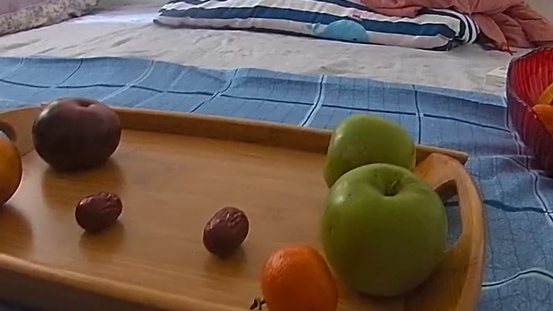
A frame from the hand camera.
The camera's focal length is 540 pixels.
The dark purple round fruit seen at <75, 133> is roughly 0.066 meters across.
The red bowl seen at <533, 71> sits 0.471 meters from the camera.
